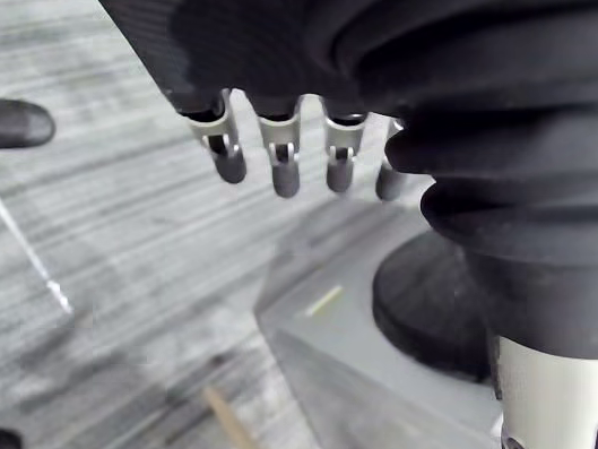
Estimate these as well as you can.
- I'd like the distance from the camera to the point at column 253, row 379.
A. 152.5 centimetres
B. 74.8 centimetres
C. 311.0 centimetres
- B.
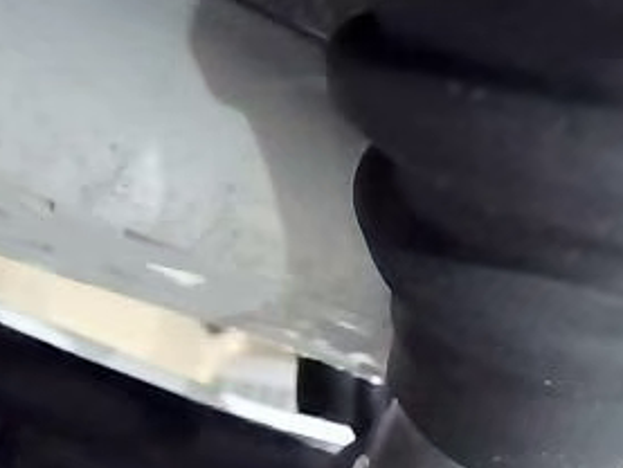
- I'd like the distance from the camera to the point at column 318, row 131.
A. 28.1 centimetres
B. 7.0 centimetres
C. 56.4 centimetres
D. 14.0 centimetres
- B.
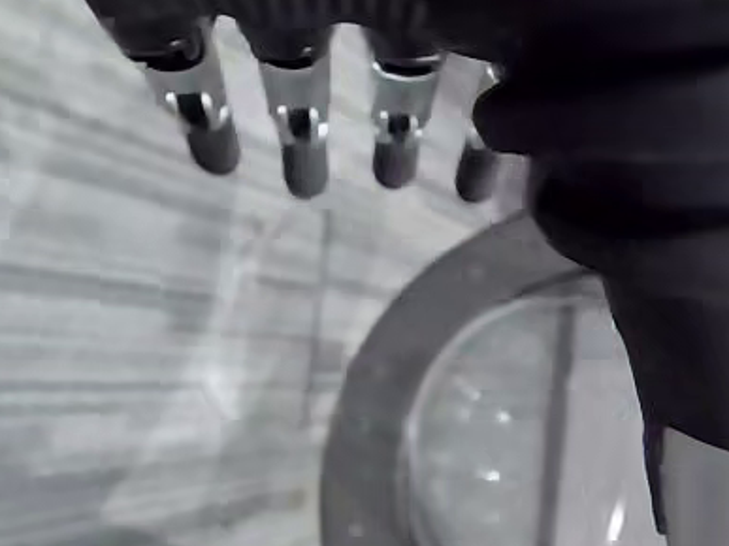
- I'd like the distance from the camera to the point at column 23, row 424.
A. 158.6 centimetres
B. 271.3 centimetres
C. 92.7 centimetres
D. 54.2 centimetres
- D.
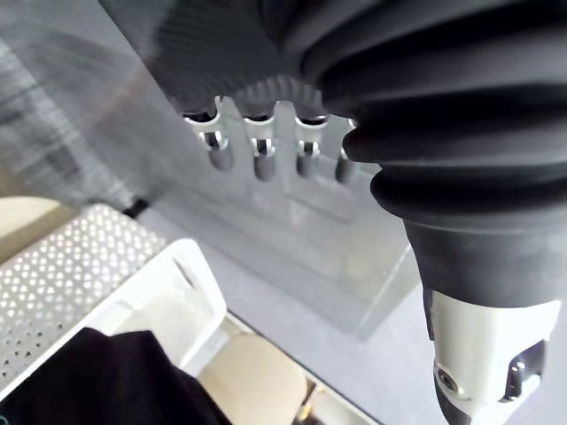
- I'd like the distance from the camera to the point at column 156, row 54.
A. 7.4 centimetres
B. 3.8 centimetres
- A.
